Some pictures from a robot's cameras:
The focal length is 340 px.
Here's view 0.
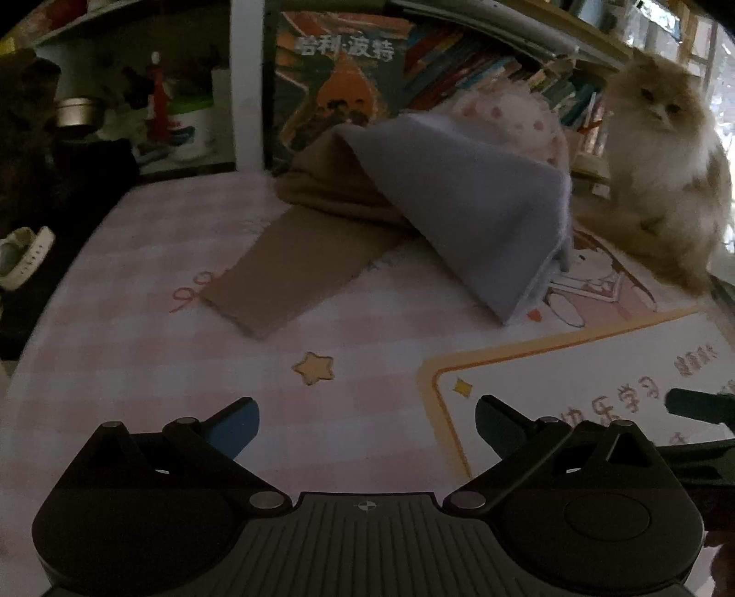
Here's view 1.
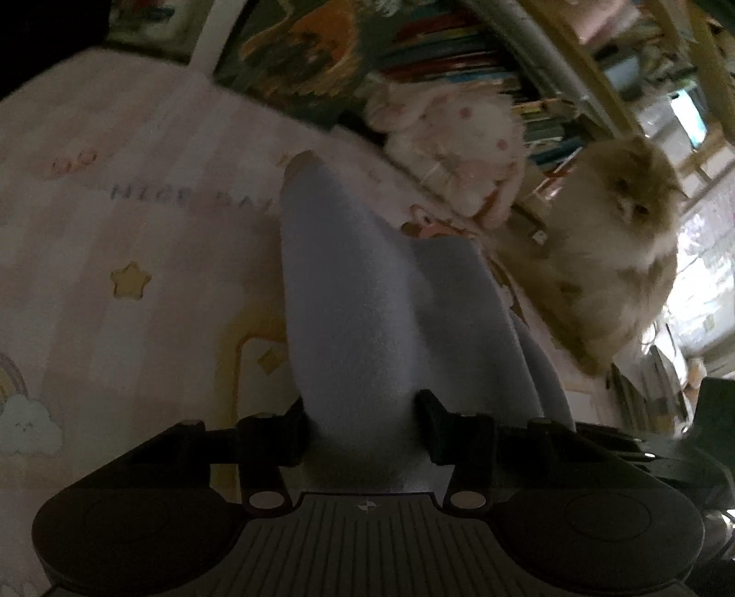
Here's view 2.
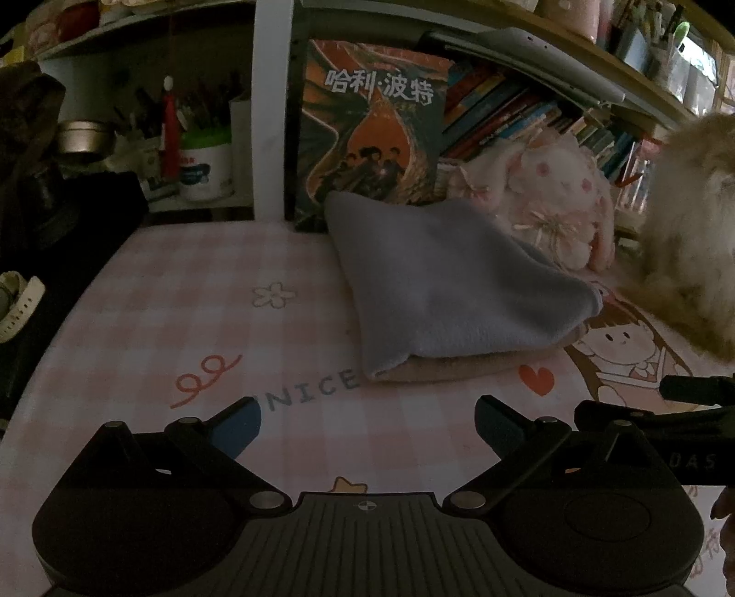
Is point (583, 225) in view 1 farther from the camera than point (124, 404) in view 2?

Yes

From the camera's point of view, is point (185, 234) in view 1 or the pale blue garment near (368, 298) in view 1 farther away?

Point (185, 234) in view 1

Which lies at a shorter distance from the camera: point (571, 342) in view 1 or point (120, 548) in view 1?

Point (120, 548) in view 1

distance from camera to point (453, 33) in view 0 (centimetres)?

39.7 centimeters

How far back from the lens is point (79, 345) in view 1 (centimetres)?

12.9 centimeters

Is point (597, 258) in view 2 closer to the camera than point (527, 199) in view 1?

Yes

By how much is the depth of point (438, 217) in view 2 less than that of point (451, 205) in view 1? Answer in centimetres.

10.9 centimeters

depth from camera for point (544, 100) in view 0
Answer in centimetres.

37.4 centimeters

